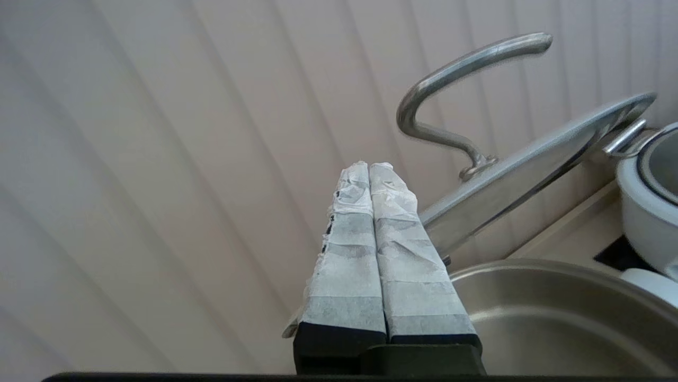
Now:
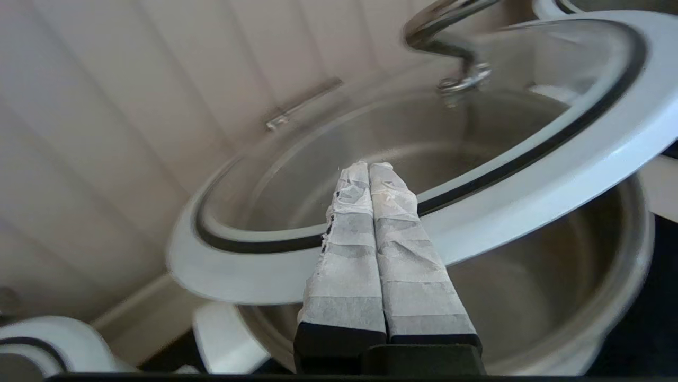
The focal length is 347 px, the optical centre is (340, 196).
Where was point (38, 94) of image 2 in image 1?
[217, 277]
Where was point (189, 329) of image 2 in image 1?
out of view
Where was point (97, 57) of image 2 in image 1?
[259, 247]
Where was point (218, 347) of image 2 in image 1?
out of view
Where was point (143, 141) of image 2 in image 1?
[278, 302]
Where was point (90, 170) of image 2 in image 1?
[238, 328]
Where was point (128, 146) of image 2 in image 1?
[267, 307]
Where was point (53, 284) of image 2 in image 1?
out of view
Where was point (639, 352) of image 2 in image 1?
out of view
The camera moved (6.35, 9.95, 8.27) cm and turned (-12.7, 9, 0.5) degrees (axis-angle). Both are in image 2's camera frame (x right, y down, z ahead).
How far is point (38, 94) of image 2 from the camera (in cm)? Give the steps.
In image 1: (217, 277)
Lens distortion: small
Without the rotation = (217, 277) rotated by (12.7, -9, -0.5) degrees = (156, 203)
Parallax in x = 156 - 38 = 118 px
Pixels from centre = 156 - 340 = -184 px
Depth = (focal length × move right - pixels from centre × move ahead) / parallax = (347 × 6.35 - (-184) × 8.27) / 118 = (2203.45 - (-1521.68)) / 118 = 3725.13 / 118 = 31.6 cm
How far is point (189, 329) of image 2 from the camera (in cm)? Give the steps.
In image 1: out of view, so can't triangulate
Depth ≈ 39.4 cm
